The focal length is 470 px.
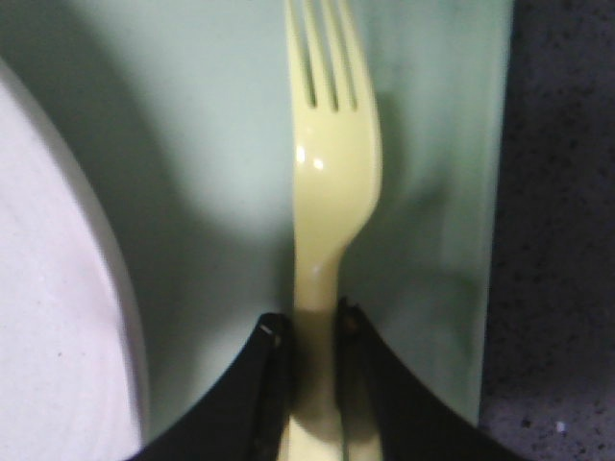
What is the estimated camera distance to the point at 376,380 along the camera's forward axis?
0.081 metres

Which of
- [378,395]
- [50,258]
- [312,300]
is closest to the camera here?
[378,395]

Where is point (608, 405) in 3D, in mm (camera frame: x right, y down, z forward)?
(82, 50, 127)

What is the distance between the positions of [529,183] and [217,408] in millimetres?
89

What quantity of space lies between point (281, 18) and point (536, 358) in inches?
4.26

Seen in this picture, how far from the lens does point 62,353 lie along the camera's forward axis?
0.140 meters

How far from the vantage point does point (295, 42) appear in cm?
10.4

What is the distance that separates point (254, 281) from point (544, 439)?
0.300ft

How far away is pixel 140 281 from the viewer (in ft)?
0.433

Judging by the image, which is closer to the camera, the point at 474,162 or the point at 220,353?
the point at 474,162

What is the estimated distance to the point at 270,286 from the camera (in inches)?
5.05

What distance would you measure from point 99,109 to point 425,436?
0.349ft

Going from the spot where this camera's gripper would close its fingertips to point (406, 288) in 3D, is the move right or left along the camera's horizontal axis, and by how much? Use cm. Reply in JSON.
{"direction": "right", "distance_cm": 2.4}

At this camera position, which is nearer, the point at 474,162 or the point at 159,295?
the point at 474,162

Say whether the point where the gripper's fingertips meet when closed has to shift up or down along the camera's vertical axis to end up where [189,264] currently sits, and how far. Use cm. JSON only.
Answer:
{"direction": "up", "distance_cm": 2.0}

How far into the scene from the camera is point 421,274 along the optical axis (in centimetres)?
12.1

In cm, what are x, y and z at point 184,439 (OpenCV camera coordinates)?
(-1.6, 3.0, 6.6)

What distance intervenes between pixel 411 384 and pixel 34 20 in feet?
0.395

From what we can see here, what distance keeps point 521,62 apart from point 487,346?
7.2cm

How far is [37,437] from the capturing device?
0.487 feet

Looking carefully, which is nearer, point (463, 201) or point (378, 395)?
point (378, 395)

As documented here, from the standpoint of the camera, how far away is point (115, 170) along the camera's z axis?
0.125 m

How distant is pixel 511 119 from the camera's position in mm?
113

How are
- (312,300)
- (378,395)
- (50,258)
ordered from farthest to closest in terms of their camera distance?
(50,258), (312,300), (378,395)

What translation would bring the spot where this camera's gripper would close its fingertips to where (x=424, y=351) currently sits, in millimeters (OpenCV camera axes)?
(29, 3, 9)

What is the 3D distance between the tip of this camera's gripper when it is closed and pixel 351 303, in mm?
16

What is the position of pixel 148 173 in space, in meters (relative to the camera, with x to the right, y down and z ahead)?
(-0.041, -0.012, 0.125)
